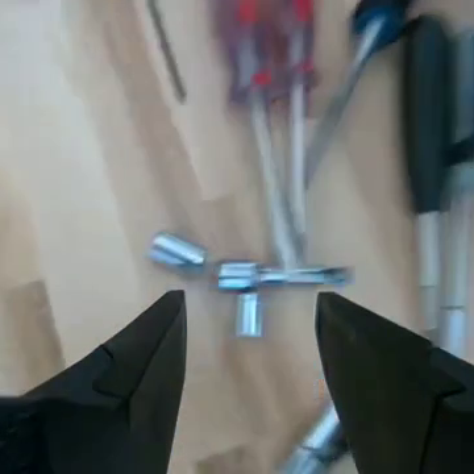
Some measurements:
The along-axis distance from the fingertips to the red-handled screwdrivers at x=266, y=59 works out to 0.178 m.
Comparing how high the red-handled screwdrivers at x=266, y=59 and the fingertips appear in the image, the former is higher.
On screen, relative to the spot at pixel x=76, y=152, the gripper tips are lower.
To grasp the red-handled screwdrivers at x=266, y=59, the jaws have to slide right.
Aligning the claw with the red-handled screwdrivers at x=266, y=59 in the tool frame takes 0.020 m right and 0.067 m up.
